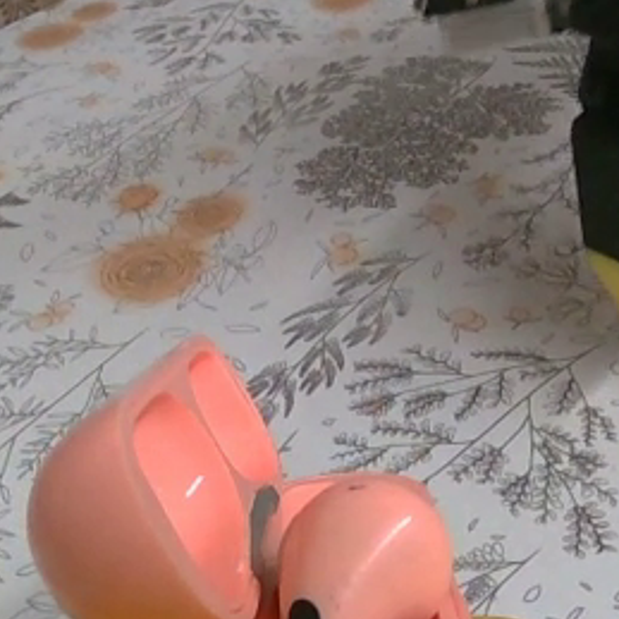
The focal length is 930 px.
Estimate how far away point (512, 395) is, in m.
0.306
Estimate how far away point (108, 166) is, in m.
0.441
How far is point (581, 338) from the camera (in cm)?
32.4
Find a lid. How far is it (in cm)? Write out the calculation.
Position in the image: (142, 512)
Opposite edges: (92, 416), (250, 617)
Apparent span = sqrt((250 - 92)^2 + (617 - 416)^2) = 256 px
Real span: about 2.0 cm
Distance = focal length * real span / apparent span = 930 * 2.0 / 256 = 7.3 cm
